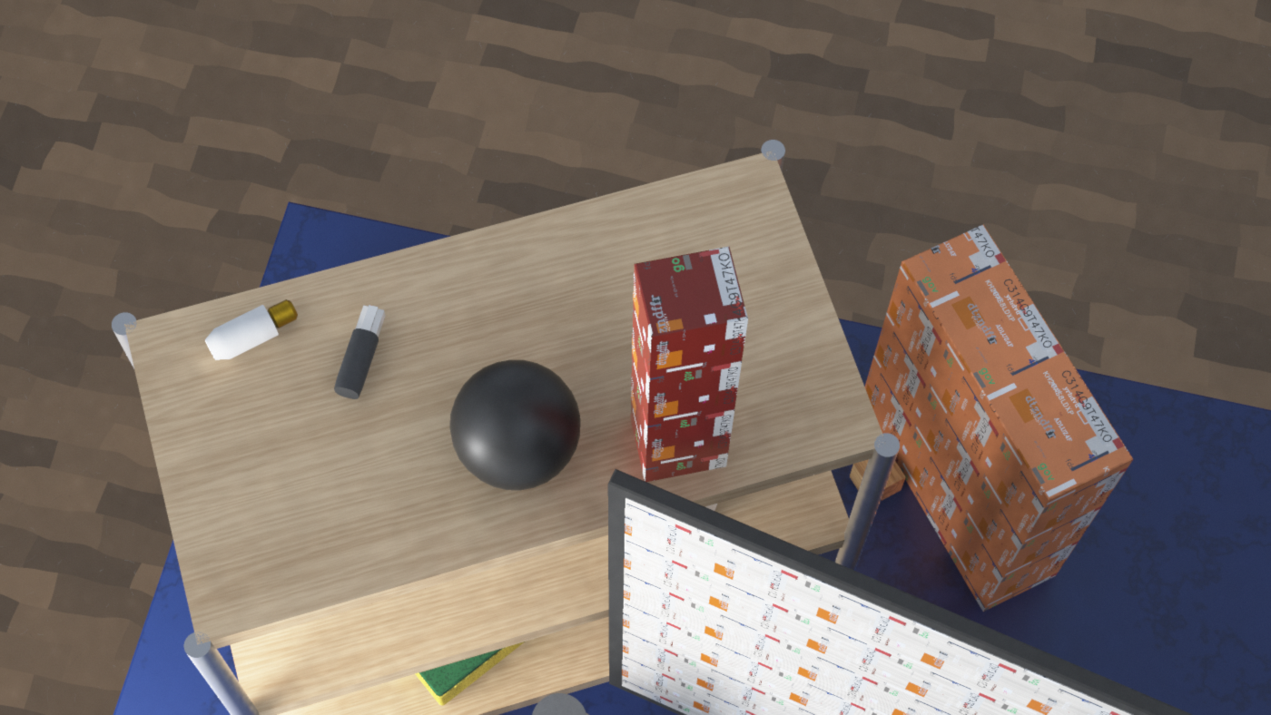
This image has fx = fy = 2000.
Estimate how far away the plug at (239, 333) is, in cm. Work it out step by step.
Actual size ~ 4.9 cm
Endpoints: (209, 349), (294, 307)
Size in the image = sqrt((294 - 209)**2 + (349 - 307)**2) = 95 px
Distance = focal length * actual size / size in the image = 2000 * 4.9 / 95 = 103.2 cm
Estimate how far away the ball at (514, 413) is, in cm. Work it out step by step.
Actual size ~ 6.5 cm
Endpoints: (514, 359), (514, 489)
Size in the image = 489 - 359 = 130 px
Distance = focal length * actual size / size in the image = 2000 * 6.5 / 130 = 100.0 cm
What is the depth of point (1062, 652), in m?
1.336
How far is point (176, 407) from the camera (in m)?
1.061
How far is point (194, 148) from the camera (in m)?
2.497
